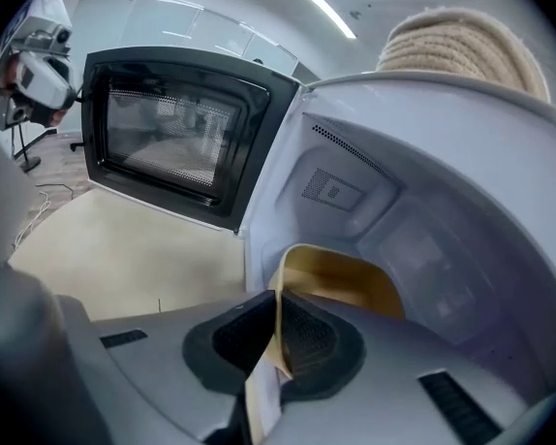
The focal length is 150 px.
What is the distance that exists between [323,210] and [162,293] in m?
0.285

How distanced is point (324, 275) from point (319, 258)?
3.1cm

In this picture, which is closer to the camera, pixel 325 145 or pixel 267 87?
pixel 267 87

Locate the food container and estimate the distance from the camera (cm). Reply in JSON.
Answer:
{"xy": [345, 280], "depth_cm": 17.2}

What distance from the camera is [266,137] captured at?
15.7 cm

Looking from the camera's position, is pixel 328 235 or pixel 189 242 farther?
pixel 328 235

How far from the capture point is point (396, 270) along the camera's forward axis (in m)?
0.230

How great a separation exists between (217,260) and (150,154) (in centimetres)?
19.9

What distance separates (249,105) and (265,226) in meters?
0.168

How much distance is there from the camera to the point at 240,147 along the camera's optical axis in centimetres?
16.8

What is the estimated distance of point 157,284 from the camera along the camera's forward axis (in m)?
0.153

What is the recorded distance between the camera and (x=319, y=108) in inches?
4.11

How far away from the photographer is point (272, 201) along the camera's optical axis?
8.11 inches

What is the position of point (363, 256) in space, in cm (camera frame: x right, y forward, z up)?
(19.3, 29.9, -7.8)

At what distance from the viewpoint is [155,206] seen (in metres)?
0.217

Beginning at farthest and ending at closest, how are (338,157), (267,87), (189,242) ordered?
(189,242)
(338,157)
(267,87)

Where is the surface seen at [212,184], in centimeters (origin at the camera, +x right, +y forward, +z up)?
(-10.1, 21.0, 5.8)

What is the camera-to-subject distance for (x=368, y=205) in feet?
0.892
